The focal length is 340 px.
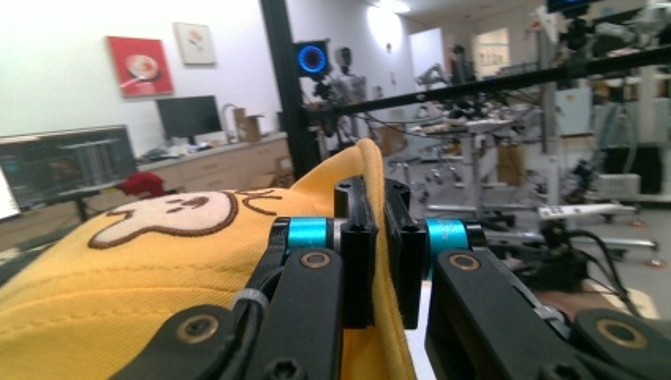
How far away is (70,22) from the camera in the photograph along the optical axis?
2675 mm

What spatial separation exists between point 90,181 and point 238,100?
8.350ft

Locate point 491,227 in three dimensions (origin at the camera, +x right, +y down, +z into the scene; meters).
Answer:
(1.104, 0.267, 2.432)

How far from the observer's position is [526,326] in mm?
54

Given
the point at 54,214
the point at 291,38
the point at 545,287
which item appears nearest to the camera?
the point at 545,287

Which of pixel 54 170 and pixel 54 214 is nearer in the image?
pixel 54 170

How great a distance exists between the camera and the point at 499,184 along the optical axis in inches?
125.87

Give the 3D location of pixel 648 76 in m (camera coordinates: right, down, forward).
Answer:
(2.221, -0.803, 2.429)

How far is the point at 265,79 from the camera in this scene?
4285mm

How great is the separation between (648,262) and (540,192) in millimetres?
1046

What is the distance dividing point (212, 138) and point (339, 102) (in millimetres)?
2439

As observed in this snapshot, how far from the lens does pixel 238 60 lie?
13.015 feet

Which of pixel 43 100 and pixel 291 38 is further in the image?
pixel 43 100

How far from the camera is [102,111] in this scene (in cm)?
284.5

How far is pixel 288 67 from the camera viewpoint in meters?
1.430

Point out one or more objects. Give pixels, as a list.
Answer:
- yellow cloth [160, 262]

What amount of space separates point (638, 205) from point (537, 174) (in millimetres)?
736

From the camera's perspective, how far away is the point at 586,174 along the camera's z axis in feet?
8.709
